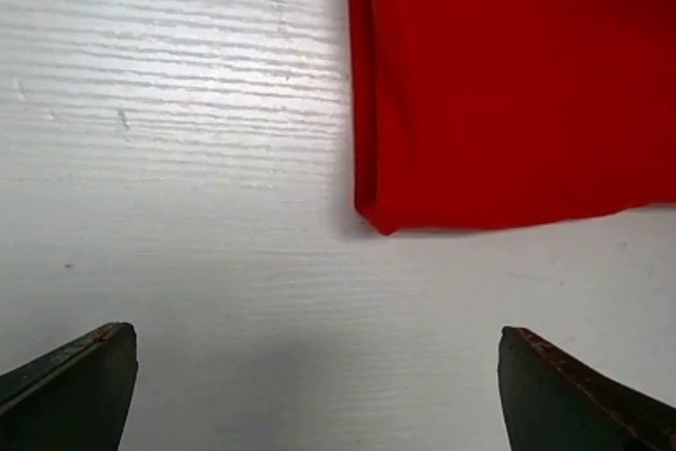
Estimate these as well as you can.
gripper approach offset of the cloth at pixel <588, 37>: 14cm
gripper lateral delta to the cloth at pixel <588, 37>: right 10cm
